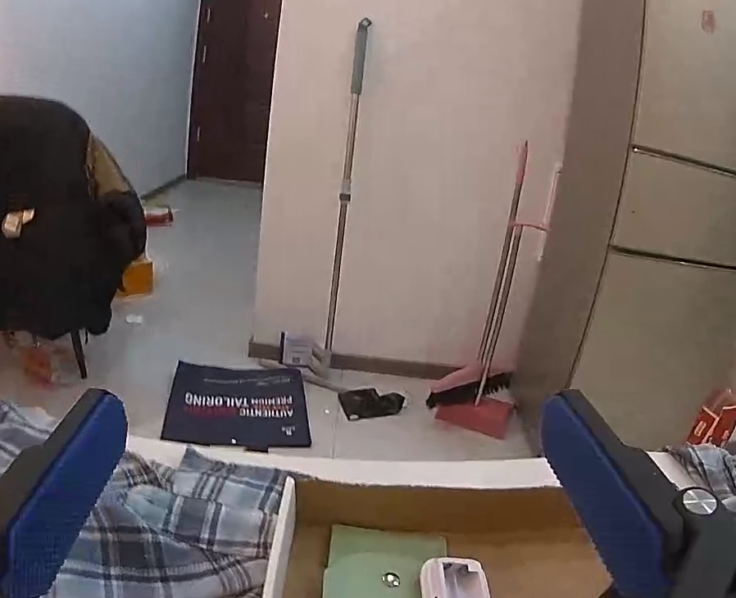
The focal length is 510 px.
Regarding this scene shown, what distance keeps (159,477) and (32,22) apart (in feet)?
7.628

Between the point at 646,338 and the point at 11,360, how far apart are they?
2007mm

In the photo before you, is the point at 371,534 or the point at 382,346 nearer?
the point at 371,534

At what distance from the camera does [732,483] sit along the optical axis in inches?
12.59

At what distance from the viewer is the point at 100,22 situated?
2.204 m

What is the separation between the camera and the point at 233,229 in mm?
3052

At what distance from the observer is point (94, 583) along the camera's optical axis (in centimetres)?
20.5

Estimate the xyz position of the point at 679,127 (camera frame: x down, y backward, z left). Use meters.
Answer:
(-0.386, -0.989, -0.757)

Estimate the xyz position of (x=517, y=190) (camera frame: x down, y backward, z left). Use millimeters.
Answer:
(-291, -1324, -415)

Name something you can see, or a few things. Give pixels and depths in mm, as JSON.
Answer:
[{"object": "mop", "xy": [347, 187], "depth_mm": 1525}, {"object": "fridge", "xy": [696, 121], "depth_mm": 978}]

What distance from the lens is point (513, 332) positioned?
1.733 metres

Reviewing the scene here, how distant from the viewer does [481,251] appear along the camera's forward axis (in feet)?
5.294

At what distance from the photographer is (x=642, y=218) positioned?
1.088 metres

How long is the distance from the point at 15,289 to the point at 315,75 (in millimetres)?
1074

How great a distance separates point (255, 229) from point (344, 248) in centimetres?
163.8

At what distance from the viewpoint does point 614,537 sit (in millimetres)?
76

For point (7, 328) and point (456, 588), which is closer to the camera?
point (456, 588)

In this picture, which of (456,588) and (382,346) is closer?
(456,588)
